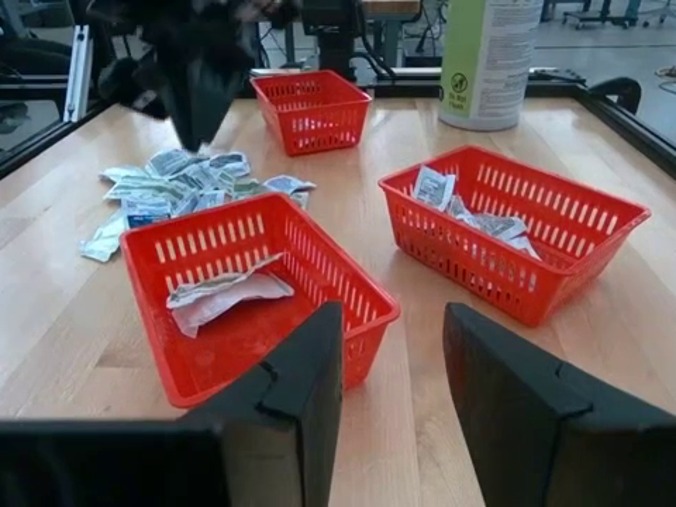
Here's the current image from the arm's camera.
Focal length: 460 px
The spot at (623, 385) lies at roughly 24cm from the camera.
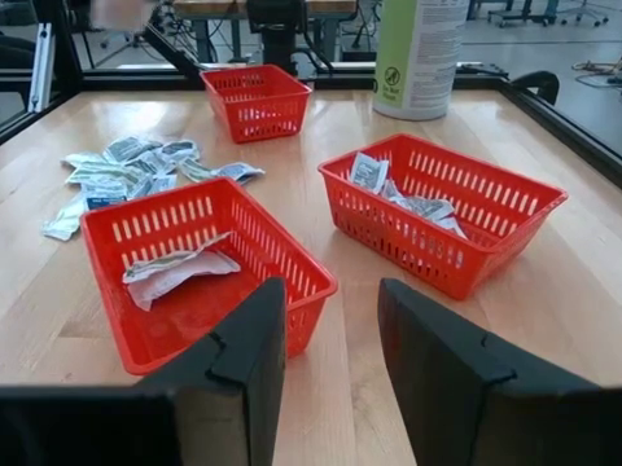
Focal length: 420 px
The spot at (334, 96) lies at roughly 66cm from the camera.
